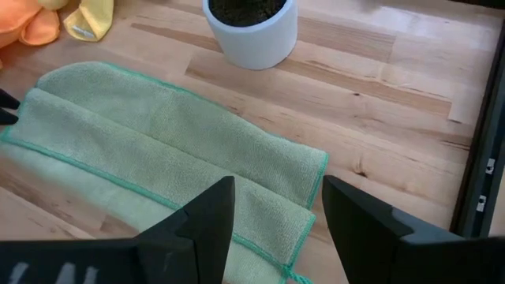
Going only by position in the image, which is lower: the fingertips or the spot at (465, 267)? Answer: The spot at (465, 267).
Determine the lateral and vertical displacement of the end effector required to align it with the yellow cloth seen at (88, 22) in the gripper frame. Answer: 0.246 m left and 0.089 m up.
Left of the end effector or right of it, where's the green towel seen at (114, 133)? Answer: Left.
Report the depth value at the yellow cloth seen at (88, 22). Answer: 0.352 m.
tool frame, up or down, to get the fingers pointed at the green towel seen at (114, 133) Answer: Down.
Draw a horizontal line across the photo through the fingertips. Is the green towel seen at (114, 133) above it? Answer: Yes.
